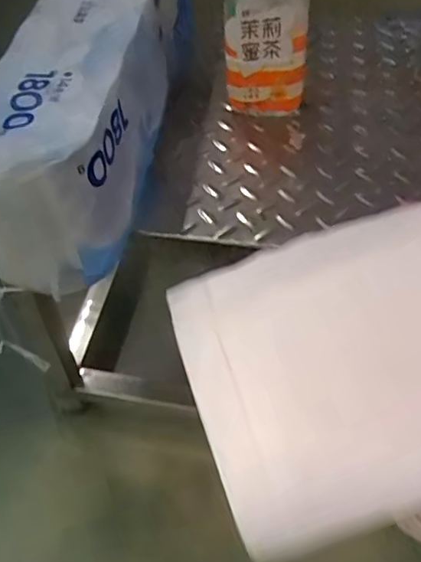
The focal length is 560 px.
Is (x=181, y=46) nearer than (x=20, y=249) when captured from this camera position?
No

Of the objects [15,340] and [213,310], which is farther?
[15,340]

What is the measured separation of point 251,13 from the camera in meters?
0.603

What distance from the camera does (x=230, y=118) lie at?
2.327ft

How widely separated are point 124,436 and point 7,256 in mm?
473

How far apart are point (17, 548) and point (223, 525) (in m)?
0.285

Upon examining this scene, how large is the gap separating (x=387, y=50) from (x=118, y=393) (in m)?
0.660

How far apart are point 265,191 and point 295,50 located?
172 millimetres

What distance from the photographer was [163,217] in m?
0.595

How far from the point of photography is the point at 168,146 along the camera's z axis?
65.9cm

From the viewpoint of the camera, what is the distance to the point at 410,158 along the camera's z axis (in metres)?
0.638

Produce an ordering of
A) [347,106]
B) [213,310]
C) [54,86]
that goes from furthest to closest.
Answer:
[347,106] > [54,86] > [213,310]

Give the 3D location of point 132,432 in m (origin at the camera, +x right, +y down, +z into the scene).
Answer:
(-0.125, 0.241, 0.890)

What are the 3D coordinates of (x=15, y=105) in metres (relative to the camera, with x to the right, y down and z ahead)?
(-0.172, -0.155, 0.478)

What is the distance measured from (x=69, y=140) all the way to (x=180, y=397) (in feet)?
1.783

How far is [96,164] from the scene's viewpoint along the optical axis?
46.8 cm

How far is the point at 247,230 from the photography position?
576 mm

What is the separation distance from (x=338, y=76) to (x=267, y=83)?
16.9 cm

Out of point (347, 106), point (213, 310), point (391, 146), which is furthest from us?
point (347, 106)

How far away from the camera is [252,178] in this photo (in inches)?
24.60

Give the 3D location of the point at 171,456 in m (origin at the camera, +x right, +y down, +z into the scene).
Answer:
(-0.060, 0.271, 0.872)

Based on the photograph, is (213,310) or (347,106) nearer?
(213,310)

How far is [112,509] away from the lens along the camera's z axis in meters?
0.799
